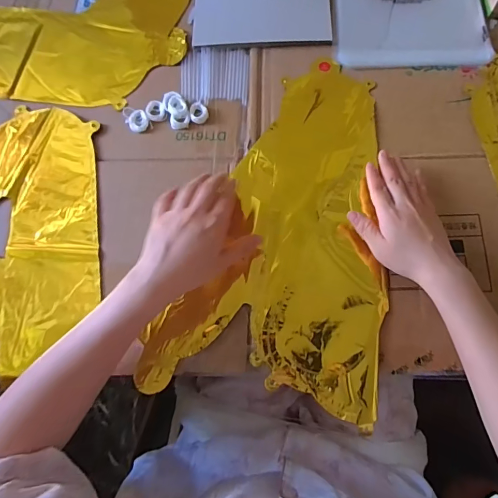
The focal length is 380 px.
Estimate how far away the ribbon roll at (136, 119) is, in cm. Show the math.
Endpoints: (131, 111), (144, 131)
Real size ≈ 3.1 cm
Size in the image = √((144 − 131)² + (131 − 111)²) = 24 px
Depth = focal length × real size ÷ size in the image = 380 × 3.1 ÷ 24 = 49.1 cm
